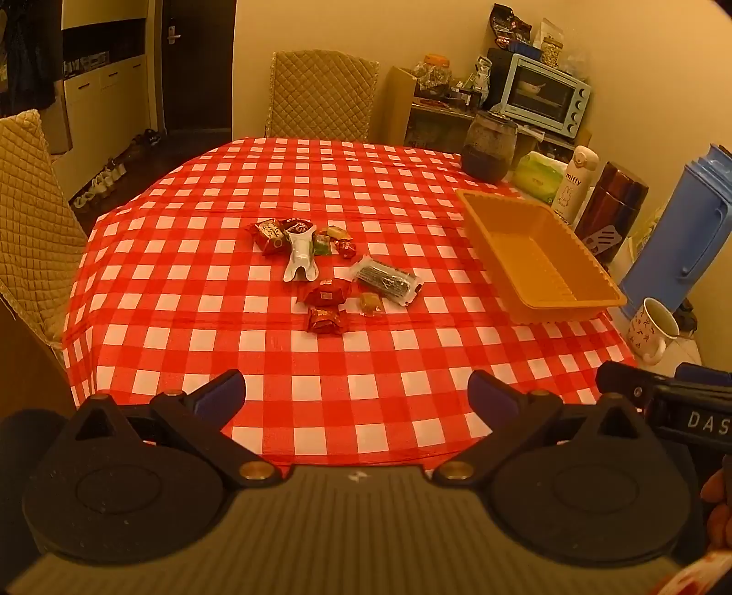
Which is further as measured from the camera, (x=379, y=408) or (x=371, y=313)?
(x=371, y=313)

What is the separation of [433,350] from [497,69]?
4.613 ft

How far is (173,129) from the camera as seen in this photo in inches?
108.19

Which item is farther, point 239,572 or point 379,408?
point 379,408

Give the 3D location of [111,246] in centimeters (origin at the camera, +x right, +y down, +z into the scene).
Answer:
(-37.6, -6.6, 42.5)

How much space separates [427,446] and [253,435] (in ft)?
0.514

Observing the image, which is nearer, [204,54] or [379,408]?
[379,408]

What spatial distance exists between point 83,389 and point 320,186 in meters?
0.520

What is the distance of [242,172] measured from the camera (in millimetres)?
629

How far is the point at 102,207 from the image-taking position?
1.772 metres

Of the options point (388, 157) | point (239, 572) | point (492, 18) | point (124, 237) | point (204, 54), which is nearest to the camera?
point (239, 572)

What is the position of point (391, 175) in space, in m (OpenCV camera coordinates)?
(0.075, -0.240, 0.693)

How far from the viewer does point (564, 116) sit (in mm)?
1216

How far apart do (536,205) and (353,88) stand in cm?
98.0

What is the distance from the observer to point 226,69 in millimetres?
2408

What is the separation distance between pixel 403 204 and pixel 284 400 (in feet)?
1.391

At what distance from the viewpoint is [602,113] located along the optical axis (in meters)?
1.081

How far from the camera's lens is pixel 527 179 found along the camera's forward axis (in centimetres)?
76.4

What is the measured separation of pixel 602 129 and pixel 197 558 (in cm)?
172.6

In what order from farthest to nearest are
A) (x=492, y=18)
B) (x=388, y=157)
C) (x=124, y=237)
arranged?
1. (x=492, y=18)
2. (x=388, y=157)
3. (x=124, y=237)

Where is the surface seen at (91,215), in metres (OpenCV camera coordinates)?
(-1.727, -0.481, 1.697)

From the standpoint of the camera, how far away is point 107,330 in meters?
0.317

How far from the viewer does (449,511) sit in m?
0.048
